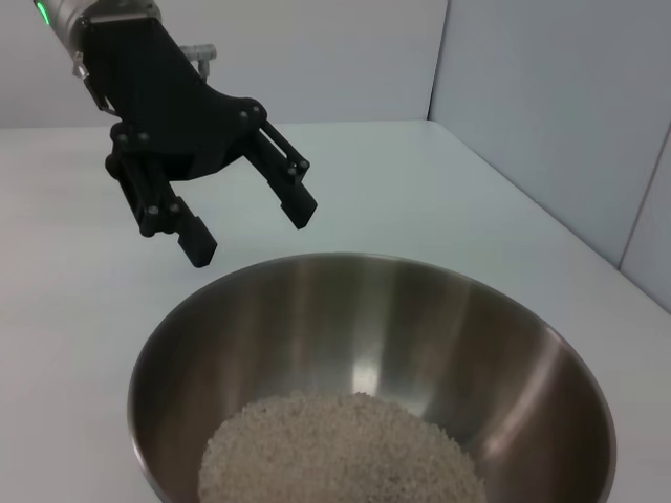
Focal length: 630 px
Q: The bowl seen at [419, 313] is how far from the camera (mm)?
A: 402
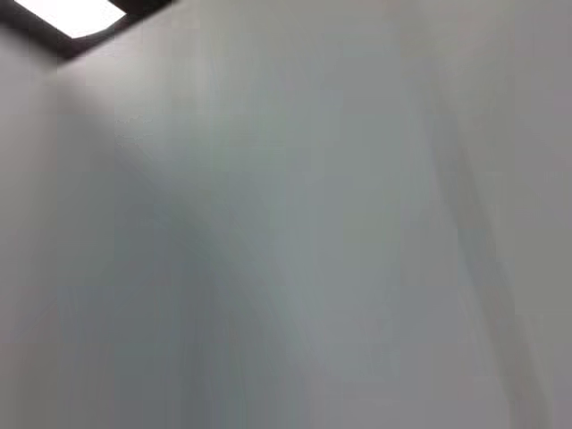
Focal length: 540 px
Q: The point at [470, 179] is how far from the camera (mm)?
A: 467
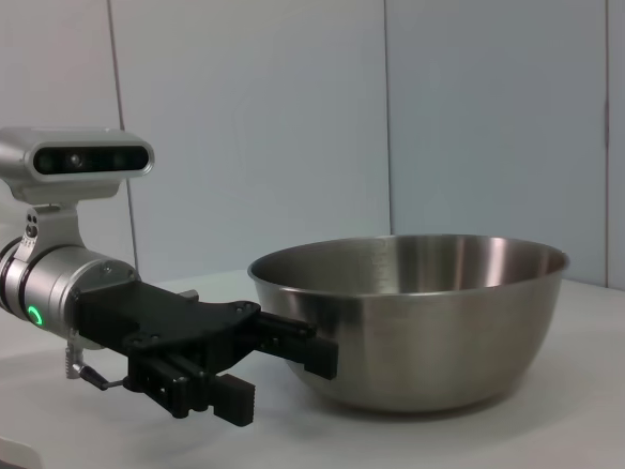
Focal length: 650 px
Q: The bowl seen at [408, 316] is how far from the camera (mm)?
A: 369
